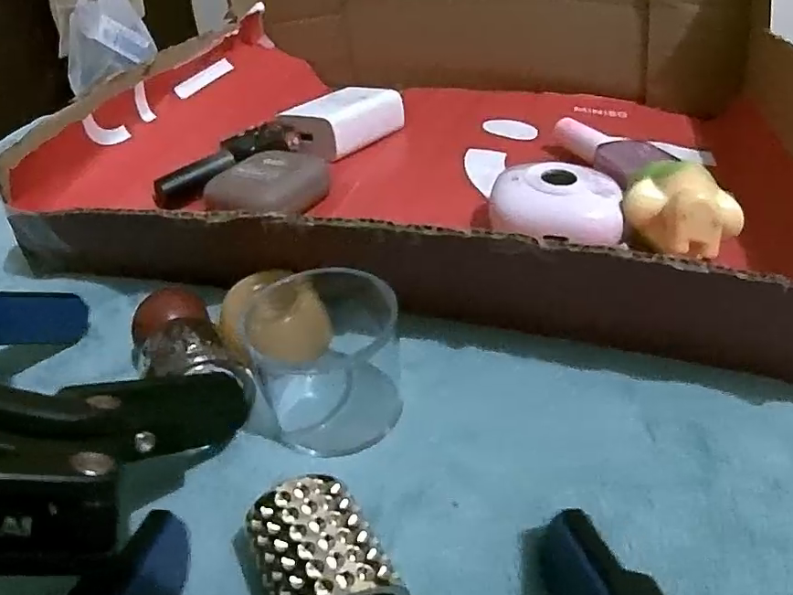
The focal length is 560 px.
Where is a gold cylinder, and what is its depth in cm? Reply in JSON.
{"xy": [329, 581], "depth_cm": 9.4}
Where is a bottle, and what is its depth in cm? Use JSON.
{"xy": [187, 353], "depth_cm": 14.3}
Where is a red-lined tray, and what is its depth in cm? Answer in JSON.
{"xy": [452, 257], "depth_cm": 14.6}
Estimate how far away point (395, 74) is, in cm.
36.3
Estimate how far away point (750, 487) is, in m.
0.117
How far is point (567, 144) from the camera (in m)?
0.251
